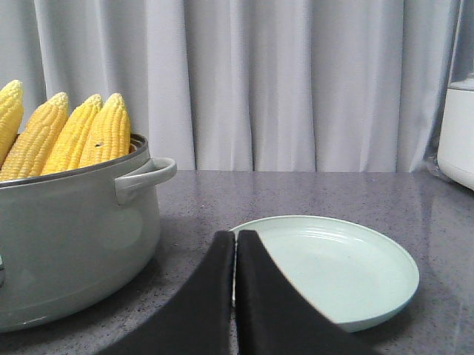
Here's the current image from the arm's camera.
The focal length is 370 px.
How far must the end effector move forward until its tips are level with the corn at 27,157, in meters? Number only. 0.275
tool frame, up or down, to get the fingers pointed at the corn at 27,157 down
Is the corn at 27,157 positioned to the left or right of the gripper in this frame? left
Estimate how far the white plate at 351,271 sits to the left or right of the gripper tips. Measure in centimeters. right 11.5
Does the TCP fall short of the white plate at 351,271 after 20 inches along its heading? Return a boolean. False
